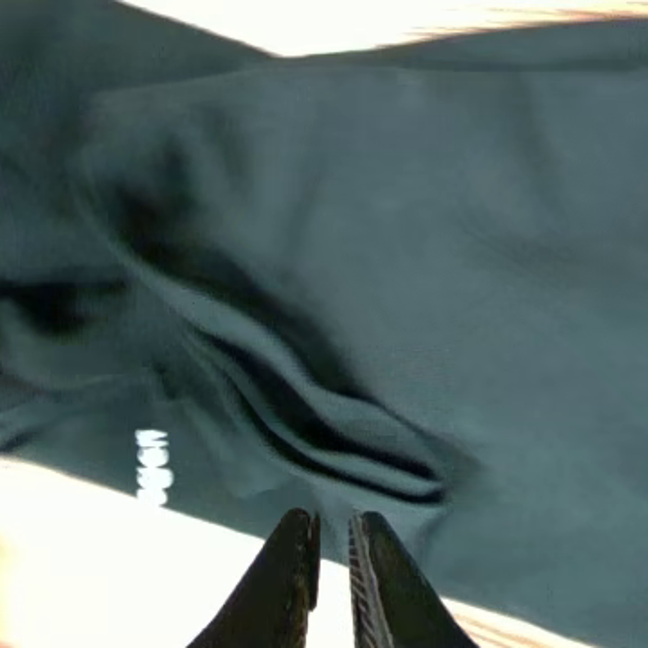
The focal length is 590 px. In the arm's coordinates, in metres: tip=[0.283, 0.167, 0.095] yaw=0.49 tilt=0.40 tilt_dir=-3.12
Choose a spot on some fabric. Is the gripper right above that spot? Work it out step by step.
Fabric: pixel (468, 279)
Going straight down, the gripper lands at: (448, 358)
Offset right in the picture ≈ 0.004 m
Offset up in the picture ≈ 0.025 m
Picture right, in the arm's axes = (cos(yaw), sin(yaw)) = (cos(0.49), sin(0.49)) = (0.882, 0.471)
Picture up, in the arm's axes = (-sin(yaw), cos(yaw)) = (-0.471, 0.882)
Move = offset right × picture right + offset up × picture up = 0.004 × (0.882, 0.471) + 0.025 × (-0.471, 0.882) = (-0.008, 0.024) m
Goal = tip + move = (0.283, 0.167) + (-0.008, 0.024) = (0.275, 0.191) m
Distance to move = √((-0.008)² + 0.024²) = 0.025 m
Lined up (within 0.02 m)? 0.025 ≥ 0.02, so no
